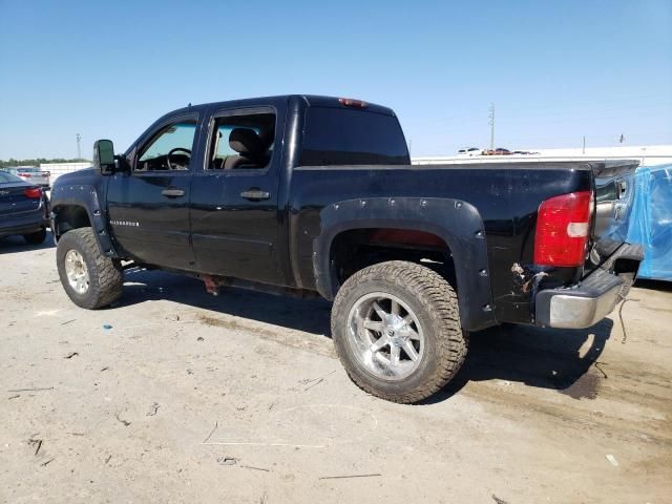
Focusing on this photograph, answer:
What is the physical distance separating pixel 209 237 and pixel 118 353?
1229 millimetres

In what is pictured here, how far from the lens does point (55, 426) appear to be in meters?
3.05

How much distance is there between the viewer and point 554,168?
2.58m

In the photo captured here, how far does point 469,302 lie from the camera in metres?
2.87

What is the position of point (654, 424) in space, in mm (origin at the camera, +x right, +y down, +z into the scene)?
(1862, 1009, 2996)

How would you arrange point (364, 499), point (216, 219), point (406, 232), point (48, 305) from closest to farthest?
point (364, 499), point (406, 232), point (216, 219), point (48, 305)

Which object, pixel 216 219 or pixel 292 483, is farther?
pixel 216 219

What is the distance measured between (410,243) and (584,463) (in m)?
1.61

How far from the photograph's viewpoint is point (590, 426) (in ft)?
9.75

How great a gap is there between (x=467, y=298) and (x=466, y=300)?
15 mm

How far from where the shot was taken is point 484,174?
9.02 feet

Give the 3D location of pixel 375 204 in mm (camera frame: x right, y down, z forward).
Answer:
(239, -290, 3117)

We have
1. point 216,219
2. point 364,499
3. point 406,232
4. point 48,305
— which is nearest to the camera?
point 364,499

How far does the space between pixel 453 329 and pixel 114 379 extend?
2.44 m

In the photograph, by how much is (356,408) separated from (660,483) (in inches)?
63.8

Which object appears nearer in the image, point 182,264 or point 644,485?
point 644,485

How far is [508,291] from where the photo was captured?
2.76 meters

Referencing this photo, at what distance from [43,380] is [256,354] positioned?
5.07 feet

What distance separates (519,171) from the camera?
8.72ft

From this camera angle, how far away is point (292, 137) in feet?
12.3

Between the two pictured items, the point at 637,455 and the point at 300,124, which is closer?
the point at 637,455

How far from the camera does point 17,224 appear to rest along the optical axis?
9367 mm

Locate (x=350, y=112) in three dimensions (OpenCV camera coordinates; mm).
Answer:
(120, -1181, 4352)
